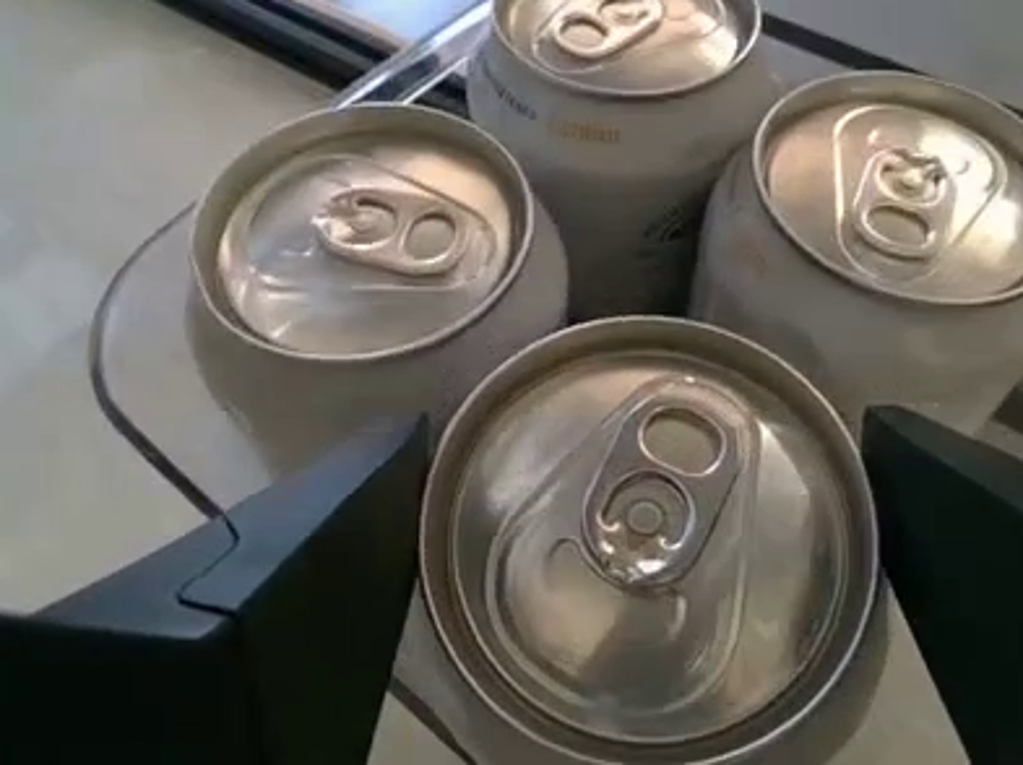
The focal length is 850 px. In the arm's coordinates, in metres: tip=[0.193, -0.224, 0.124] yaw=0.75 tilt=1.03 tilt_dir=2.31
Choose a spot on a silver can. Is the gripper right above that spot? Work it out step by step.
Silver can: pixel (649, 521)
Where the gripper would land: (656, 445)
Error right in the picture ≈ -0.002 m
Error up in the picture ≈ -0.016 m
Picture right, in the arm's axes = (cos(yaw), sin(yaw)) = (cos(0.75), sin(0.75)) = (0.732, 0.682)
Picture up, in the arm's axes = (-sin(yaw), cos(yaw)) = (-0.682, 0.732)
Move = error right × picture right + error up × picture up = -0.002 × (0.732, 0.682) + (-0.016) × (-0.682, 0.732) = (0.009, -0.013) m
Goal = tip + move = (0.193, -0.224) + (0.009, -0.013) = (0.202, -0.237) m
Length of the move = √(0.009² + (-0.013)²) = 0.016 m
Lined up (within 0.02 m)? 0.016 < 0.02, so yes
